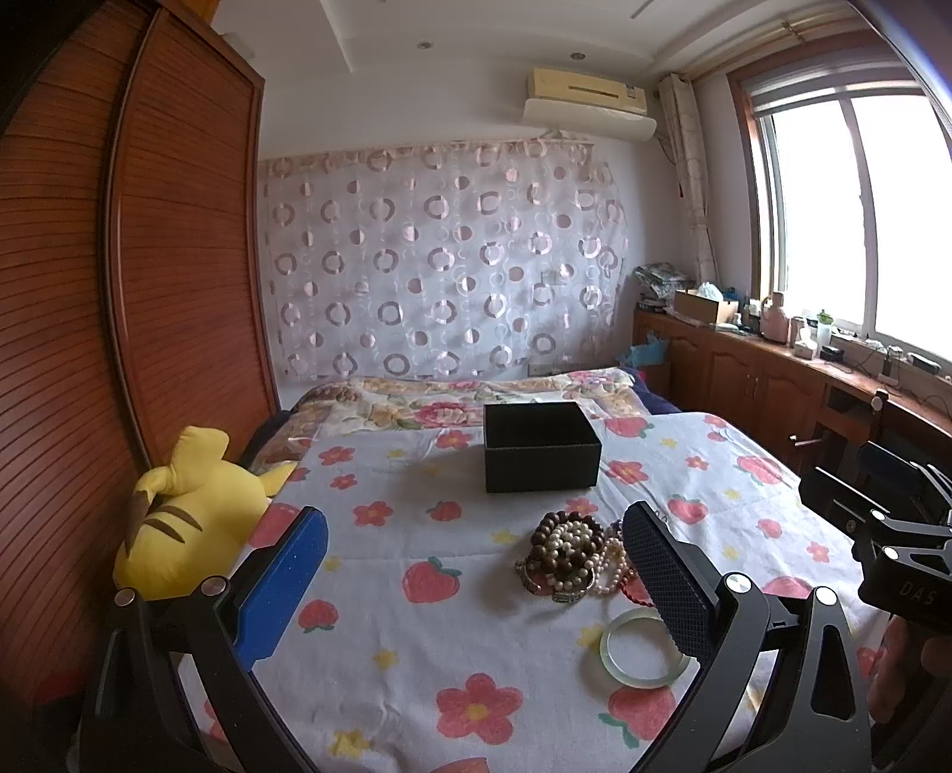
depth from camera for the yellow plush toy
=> 456 millimetres
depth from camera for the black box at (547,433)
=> 493 millimetres
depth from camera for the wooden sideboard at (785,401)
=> 1089 millimetres
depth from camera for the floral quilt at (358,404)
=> 1302 millimetres
